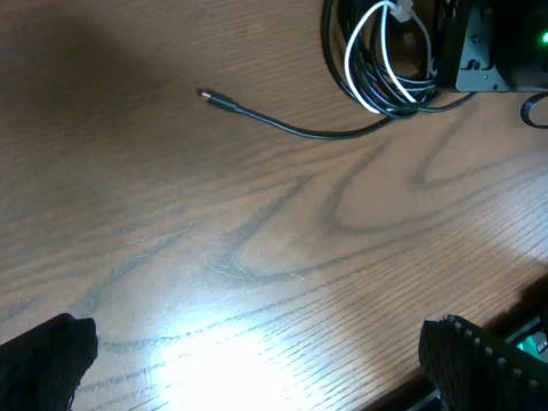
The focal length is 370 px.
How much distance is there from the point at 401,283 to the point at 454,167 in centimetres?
12.3

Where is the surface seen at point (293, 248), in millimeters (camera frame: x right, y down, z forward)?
(16, 34, 299)

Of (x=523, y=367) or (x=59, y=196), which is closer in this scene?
(x=523, y=367)

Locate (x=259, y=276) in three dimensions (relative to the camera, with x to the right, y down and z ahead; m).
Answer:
(-0.011, 0.055, 0.288)

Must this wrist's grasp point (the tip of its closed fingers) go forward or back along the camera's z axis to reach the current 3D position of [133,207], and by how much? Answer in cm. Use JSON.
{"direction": "forward", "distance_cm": 16.5}

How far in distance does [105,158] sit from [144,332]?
0.414ft

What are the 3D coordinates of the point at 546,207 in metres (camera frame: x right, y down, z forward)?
(0.284, 0.002, 0.393)

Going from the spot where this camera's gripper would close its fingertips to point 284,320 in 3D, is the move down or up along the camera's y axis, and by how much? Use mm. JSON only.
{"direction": "down", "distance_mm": 57}

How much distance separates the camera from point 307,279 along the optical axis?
0.30 meters

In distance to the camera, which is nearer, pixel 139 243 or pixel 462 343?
pixel 462 343

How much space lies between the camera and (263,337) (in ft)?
0.94

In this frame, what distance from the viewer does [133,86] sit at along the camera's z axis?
262mm

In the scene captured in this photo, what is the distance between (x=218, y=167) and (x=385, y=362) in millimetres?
219

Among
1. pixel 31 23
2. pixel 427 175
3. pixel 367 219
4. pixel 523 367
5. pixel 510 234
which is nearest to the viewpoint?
pixel 523 367

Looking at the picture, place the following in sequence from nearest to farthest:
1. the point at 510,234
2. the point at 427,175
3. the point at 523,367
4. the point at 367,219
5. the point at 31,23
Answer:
the point at 523,367
the point at 31,23
the point at 367,219
the point at 427,175
the point at 510,234

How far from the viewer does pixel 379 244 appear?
32.5 cm

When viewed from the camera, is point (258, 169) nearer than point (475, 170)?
Yes

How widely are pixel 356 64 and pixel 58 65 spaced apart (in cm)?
22.5

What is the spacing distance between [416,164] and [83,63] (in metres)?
0.28

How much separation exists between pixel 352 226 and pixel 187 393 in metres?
0.18

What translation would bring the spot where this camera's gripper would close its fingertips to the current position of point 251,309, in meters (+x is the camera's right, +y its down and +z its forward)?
(-0.013, 0.047, 0.190)

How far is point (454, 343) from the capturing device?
9.1 centimetres

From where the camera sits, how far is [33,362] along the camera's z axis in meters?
0.08

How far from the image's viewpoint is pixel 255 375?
0.932ft

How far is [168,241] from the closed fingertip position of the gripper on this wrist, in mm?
186

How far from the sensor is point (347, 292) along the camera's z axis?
0.31 m

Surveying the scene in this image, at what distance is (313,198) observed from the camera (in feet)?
1.00
